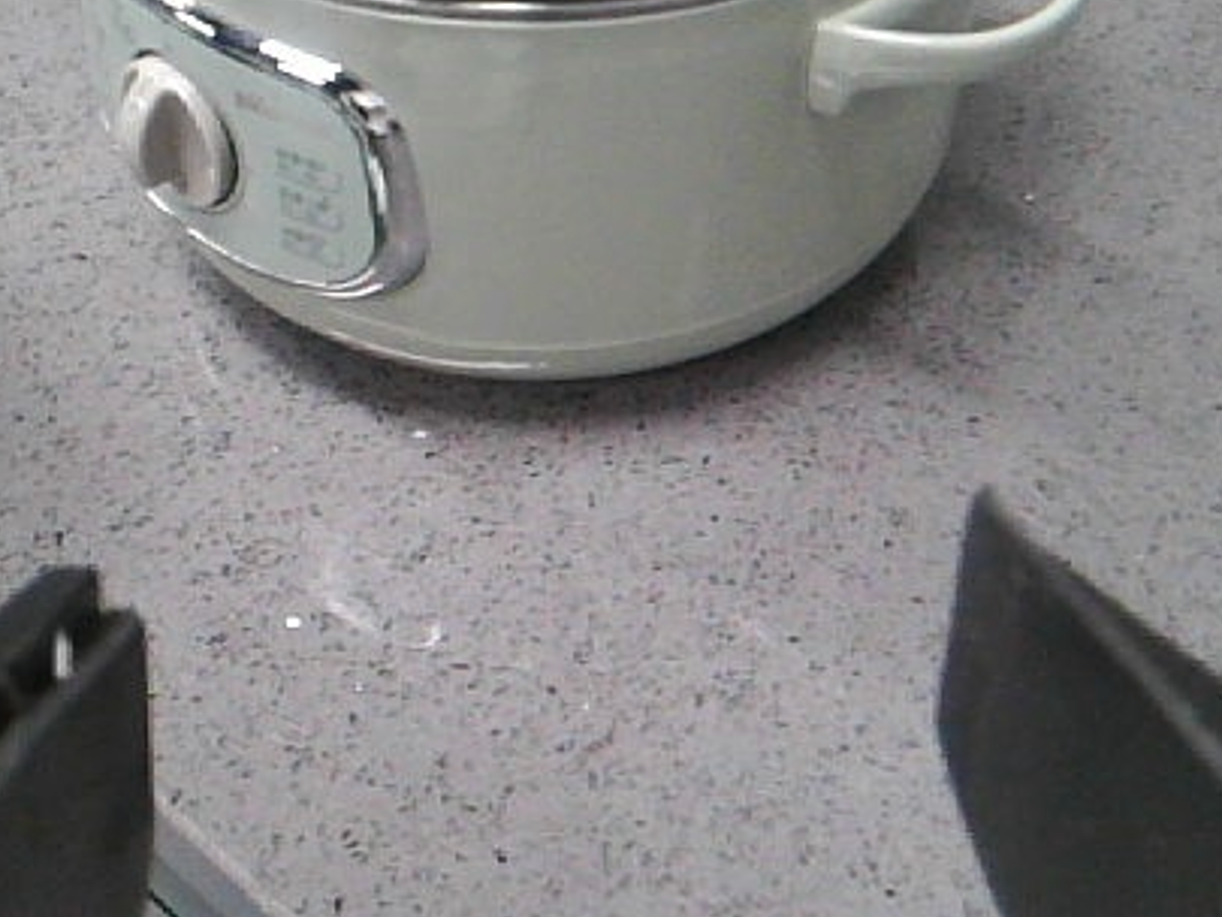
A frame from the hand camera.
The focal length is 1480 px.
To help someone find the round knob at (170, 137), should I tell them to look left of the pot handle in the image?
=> yes
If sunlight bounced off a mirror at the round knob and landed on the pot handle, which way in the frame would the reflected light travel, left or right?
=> right
